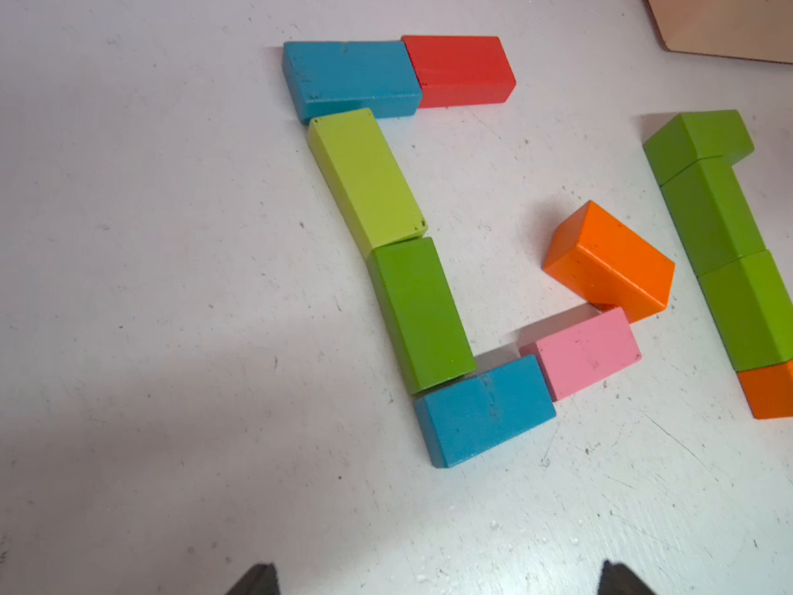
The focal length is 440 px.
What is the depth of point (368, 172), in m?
0.193
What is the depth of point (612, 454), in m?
0.223
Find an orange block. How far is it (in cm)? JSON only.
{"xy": [599, 259], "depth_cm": 21.3}
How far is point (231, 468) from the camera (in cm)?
15.9
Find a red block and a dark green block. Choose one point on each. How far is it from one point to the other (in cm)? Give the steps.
Red block: pixel (461, 67), depth ~ 22.7 cm
Dark green block: pixel (404, 264), depth ~ 18.9 cm
Offset across the image ~ 10.6 cm
Depth offset = 22.7 - 18.9 = 3.8 cm
Distance = sqrt(offset across the image**2 + depth offset**2) = sqrt(10.6**2 + 3.8**2) = 11.3 cm
